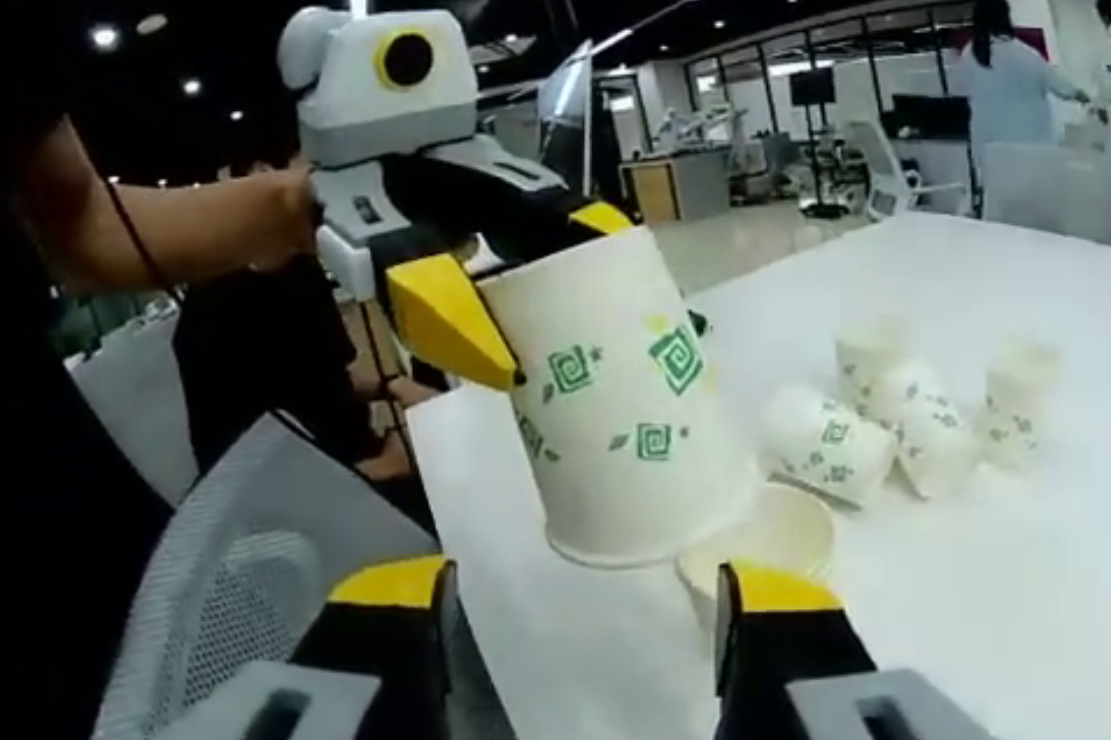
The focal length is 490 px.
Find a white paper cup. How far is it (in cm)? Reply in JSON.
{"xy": [639, 452], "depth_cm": 12.9}
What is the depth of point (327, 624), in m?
0.068
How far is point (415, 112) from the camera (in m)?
0.190
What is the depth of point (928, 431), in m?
0.266
